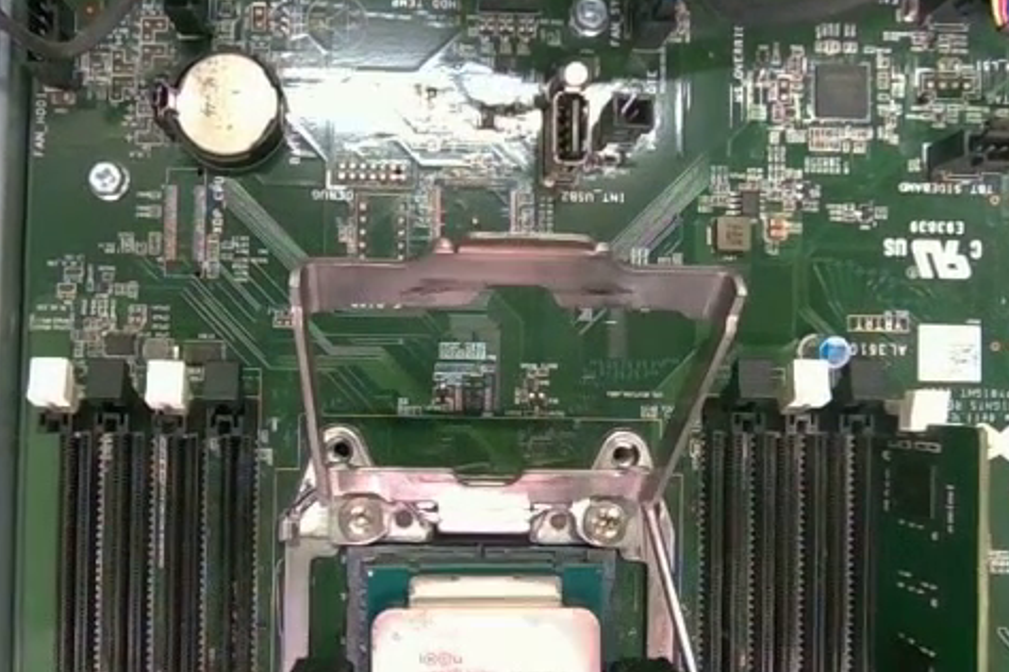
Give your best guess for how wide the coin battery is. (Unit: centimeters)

Approximately 2.3 centimeters

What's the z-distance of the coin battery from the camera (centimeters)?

Approximately 16.1 centimeters

